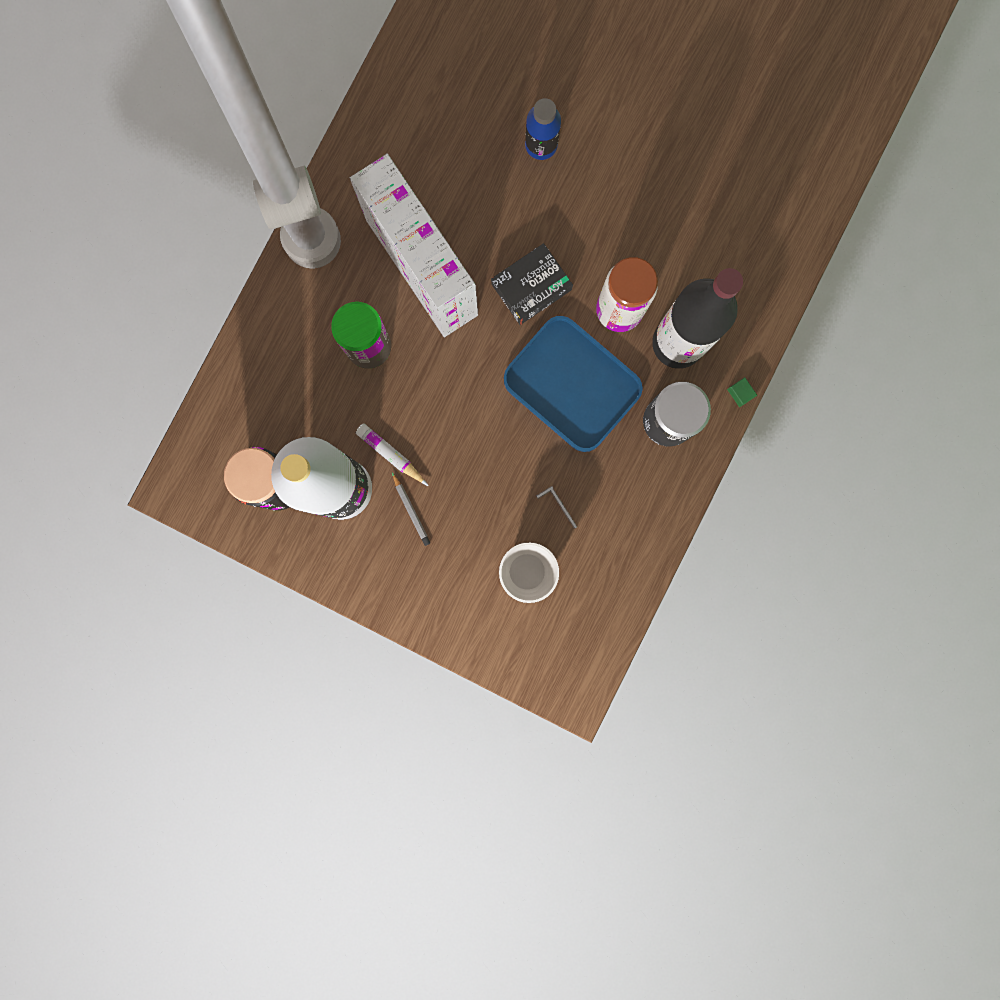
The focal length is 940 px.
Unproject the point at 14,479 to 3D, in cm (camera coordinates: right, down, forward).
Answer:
(-100.5, -4.2, 194.8)

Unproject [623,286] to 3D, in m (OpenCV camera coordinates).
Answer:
(0.160, -0.276, 1.218)

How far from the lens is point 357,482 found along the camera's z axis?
3.947 feet

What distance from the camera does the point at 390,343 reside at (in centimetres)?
134.0

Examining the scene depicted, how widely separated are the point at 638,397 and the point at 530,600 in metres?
0.33

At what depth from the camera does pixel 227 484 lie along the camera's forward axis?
1192mm

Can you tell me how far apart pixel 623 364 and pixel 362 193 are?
426mm

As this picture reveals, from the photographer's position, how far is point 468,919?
6.216 feet

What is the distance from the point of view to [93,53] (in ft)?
6.58

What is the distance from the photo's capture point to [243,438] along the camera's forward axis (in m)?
1.35

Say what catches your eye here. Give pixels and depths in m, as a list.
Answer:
- bottle (542, 130): 1.289 m
- box (415, 245): 1.203 m

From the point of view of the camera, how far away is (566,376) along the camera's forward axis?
135.0 cm

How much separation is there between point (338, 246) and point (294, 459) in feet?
1.48

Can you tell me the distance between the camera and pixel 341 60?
2004 mm

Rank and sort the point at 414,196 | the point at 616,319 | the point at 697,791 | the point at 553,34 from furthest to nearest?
the point at 697,791 > the point at 553,34 > the point at 616,319 > the point at 414,196

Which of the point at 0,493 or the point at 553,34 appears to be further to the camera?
the point at 0,493

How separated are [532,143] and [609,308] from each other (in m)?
0.27

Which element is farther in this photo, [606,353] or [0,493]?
[0,493]
